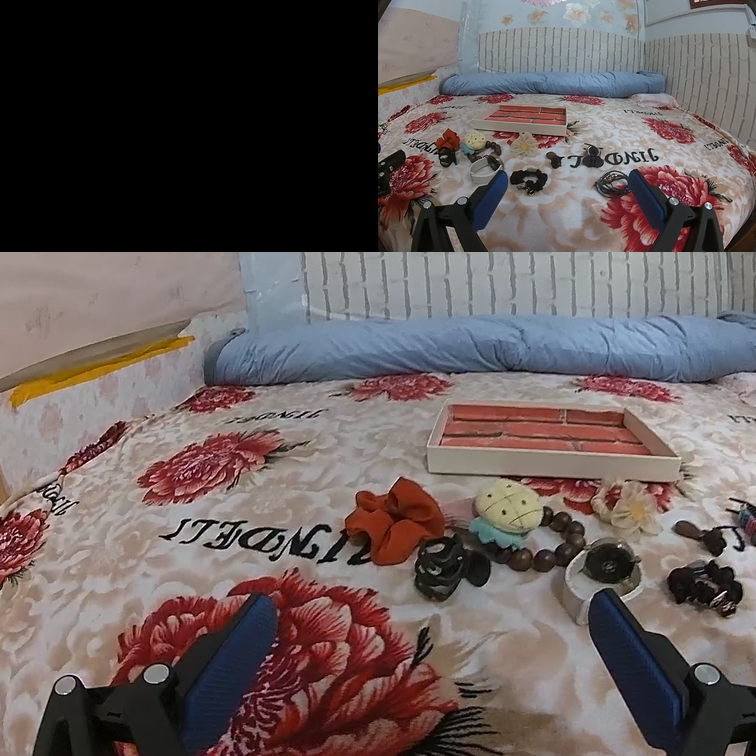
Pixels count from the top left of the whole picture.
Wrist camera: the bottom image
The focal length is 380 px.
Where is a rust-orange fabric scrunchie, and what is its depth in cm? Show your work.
Location: (397, 521)
Edge pixels: (363, 539), (429, 493)
Apparent size = √((429 - 363)² + (539 - 493)²) = 80 px
Real size ≈ 6.9 cm
Distance = focal length × real size / apparent size = 380 × 6.9 / 80 = 32.8 cm
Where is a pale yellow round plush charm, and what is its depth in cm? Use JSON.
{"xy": [506, 510], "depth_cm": 31.9}
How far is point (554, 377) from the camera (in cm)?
96.1
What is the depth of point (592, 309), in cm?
128.3
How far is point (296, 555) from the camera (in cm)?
33.3
